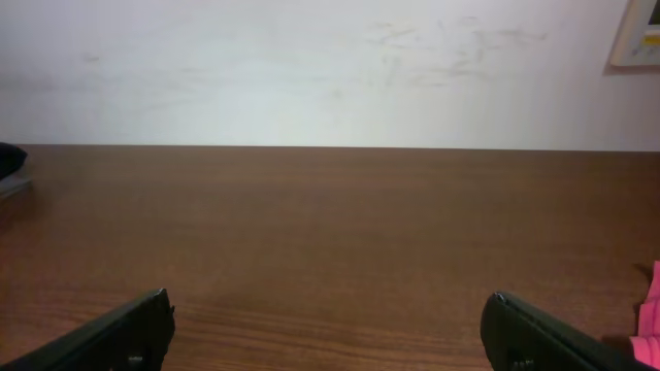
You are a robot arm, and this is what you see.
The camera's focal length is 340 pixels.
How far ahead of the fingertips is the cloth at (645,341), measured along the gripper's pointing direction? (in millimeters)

approx. 104 mm

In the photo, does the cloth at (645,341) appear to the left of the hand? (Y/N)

N

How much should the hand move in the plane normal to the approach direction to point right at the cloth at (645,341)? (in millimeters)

right by 232 mm, down by 134 mm

